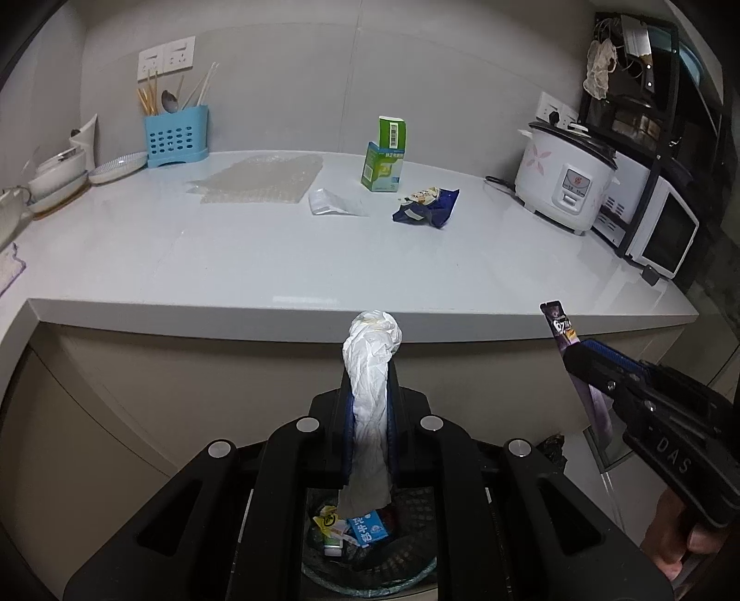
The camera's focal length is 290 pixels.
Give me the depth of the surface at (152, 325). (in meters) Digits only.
0.198
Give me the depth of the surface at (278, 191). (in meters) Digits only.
0.377
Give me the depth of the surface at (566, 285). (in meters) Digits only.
0.319
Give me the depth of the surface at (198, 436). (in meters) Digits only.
0.397
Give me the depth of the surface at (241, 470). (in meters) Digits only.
0.062
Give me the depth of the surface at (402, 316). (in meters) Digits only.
0.229
